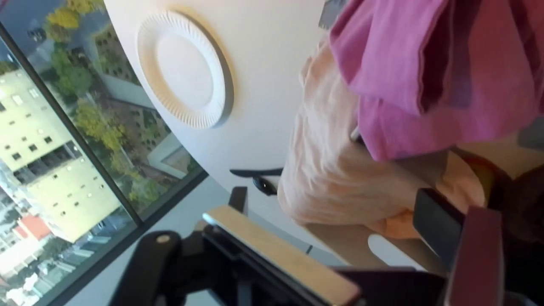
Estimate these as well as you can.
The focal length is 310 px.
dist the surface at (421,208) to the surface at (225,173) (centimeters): 59.2
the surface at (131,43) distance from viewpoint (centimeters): 64.0
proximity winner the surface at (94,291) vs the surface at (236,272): surface at (236,272)
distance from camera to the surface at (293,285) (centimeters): 7.8
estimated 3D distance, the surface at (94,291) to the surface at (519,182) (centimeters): 151.6
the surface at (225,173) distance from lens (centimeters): 71.8
